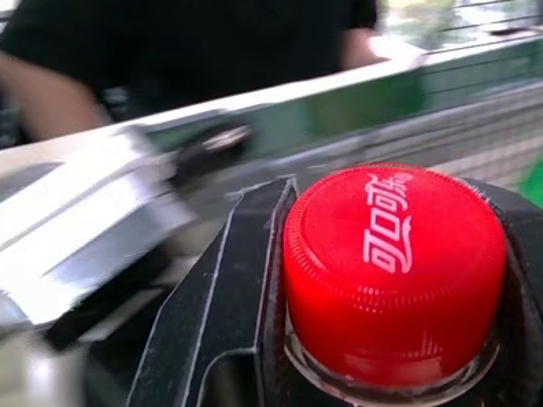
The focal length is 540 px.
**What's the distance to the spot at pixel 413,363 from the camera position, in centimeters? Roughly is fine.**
About 6 centimeters.

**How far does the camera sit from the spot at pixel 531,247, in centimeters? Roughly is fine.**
7 centimeters, roughly.

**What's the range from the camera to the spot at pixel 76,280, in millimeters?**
I'd estimate 117 millimeters.

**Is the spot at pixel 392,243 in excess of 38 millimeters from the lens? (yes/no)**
yes

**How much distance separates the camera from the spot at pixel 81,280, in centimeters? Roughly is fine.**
The camera is 12 centimeters from the spot at pixel 81,280.

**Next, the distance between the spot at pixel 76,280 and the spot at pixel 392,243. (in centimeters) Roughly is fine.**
Approximately 8 centimeters.

